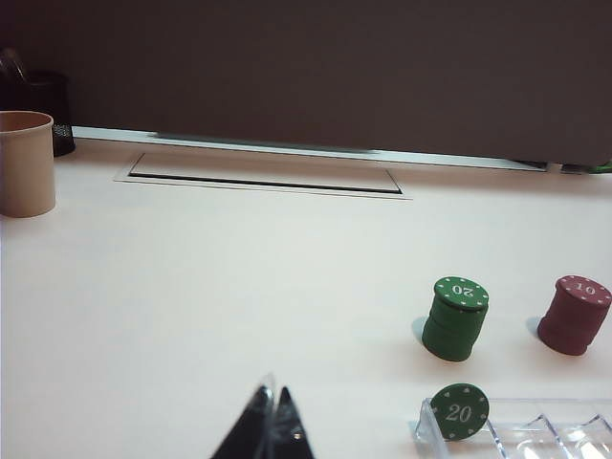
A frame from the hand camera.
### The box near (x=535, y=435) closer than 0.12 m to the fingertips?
no

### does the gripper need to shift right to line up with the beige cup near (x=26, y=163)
no

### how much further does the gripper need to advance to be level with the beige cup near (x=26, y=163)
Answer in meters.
0.332 m

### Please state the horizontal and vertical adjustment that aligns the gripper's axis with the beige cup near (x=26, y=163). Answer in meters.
0.272 m left, 0.067 m down

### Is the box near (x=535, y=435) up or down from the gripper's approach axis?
down

